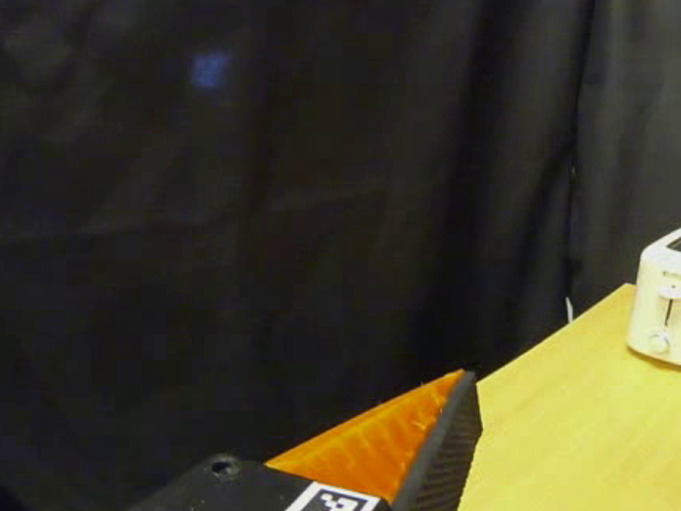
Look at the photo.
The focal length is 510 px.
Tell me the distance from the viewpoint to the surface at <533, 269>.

Approximately 84 centimetres

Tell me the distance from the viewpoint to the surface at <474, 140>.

Approximately 71 centimetres

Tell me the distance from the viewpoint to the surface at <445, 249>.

Approximately 72 centimetres

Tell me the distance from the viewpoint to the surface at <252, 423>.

Approximately 64 centimetres

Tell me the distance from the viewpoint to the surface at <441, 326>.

Approximately 78 centimetres

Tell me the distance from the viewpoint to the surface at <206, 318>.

Approximately 57 centimetres

